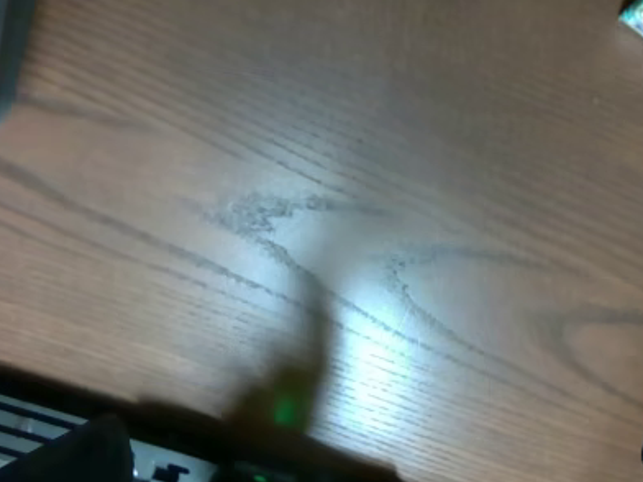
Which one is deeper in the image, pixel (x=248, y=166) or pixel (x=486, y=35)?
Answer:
Pixel (x=248, y=166).
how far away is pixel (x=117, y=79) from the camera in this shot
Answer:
12.5 in.
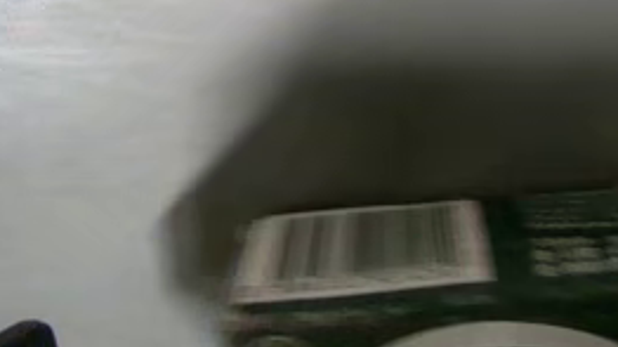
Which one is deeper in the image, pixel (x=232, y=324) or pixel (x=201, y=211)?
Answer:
Pixel (x=201, y=211).
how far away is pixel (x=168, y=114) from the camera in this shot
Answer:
4.3 in.
